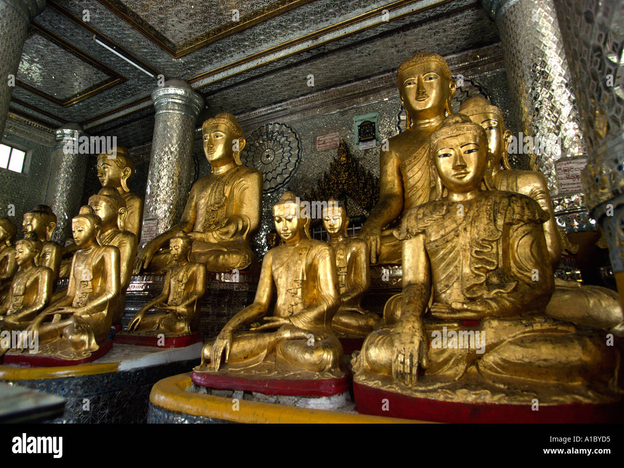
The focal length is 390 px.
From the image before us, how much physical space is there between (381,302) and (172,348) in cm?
153

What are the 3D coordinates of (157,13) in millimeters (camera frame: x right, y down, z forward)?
(-1751, -2507, 4439)

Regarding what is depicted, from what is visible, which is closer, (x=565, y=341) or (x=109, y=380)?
(x=565, y=341)

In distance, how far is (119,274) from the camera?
2533 mm

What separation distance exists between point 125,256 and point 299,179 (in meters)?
3.26

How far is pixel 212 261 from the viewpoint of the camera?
143 inches

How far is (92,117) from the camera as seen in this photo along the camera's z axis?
6.73m

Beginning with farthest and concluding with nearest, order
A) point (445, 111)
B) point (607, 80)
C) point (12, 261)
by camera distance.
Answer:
point (12, 261), point (445, 111), point (607, 80)

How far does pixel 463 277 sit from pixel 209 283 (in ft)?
7.41

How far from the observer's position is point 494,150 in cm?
258

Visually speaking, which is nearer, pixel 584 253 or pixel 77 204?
pixel 584 253

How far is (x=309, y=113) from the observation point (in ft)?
19.2

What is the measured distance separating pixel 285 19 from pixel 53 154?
5.35 meters

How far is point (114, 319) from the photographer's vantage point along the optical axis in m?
2.96

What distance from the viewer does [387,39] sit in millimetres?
4576

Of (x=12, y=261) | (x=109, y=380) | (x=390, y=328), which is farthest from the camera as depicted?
(x=12, y=261)

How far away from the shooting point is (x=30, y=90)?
5.97 meters

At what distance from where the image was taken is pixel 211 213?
4.45 metres

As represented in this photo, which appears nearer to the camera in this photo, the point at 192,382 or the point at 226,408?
the point at 226,408

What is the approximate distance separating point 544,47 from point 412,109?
1079mm

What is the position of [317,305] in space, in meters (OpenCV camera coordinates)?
(0.03, 0.34, 1.87)

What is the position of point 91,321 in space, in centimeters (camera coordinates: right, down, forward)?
(-131, 52, 231)

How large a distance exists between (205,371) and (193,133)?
15.4ft
